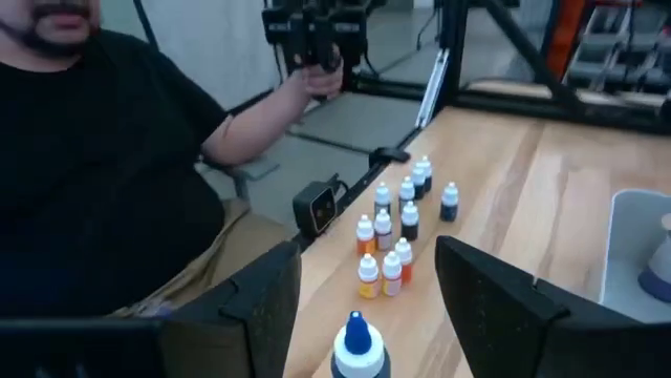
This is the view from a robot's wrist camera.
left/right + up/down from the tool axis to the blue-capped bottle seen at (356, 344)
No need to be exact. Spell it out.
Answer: left zero millimetres, down eighty-two millimetres
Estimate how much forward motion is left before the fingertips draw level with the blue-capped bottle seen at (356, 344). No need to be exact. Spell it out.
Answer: forty-three millimetres
